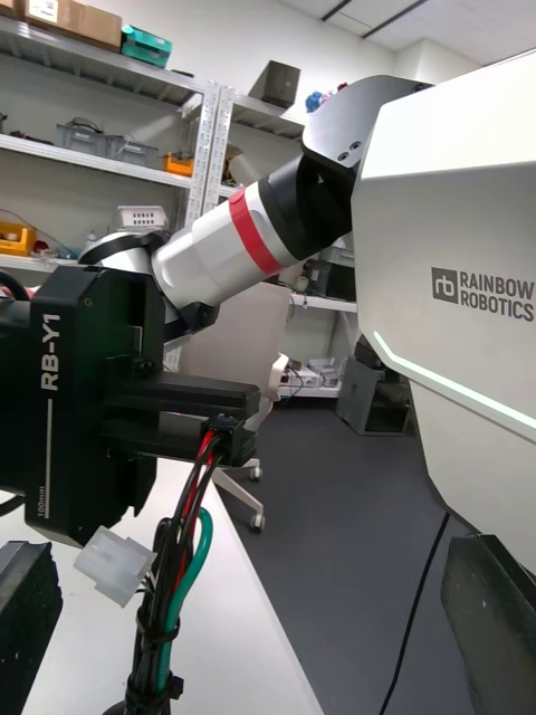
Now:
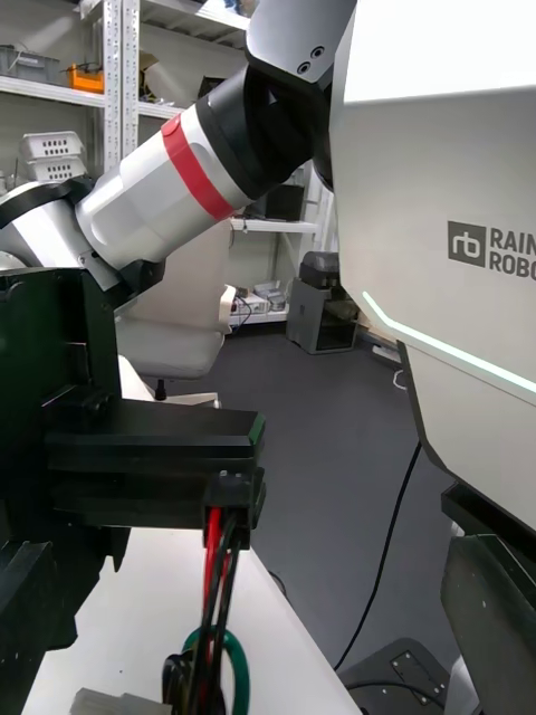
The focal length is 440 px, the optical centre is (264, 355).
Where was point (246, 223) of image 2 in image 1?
[306, 300]
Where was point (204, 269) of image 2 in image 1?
[260, 335]
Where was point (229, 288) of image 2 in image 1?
[282, 357]
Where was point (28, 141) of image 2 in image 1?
[121, 212]
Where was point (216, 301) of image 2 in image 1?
[268, 367]
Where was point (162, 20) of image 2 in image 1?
[250, 121]
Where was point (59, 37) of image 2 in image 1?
[162, 132]
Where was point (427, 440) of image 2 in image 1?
[428, 475]
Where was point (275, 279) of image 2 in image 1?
[330, 356]
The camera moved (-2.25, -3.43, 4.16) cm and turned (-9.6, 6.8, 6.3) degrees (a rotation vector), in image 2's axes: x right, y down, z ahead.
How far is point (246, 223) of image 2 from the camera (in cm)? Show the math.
In image 1: (306, 300)
Lens distortion: small
Without the rotation = (306, 300) rotated by (9.6, -6.8, -6.3) degrees = (244, 222)
Disparity in x = 244 - 246 = -2 px, too small to triangulate
Estimated depth ≈ 308.2 cm
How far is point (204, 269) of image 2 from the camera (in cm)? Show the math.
In image 1: (260, 335)
Lens distortion: small
Without the rotation = (260, 335) rotated by (9.6, -6.8, -6.3) degrees = (200, 263)
Disparity in y = 263 - 269 = -6 px, too small to triangulate
Estimated depth ≈ 180.8 cm
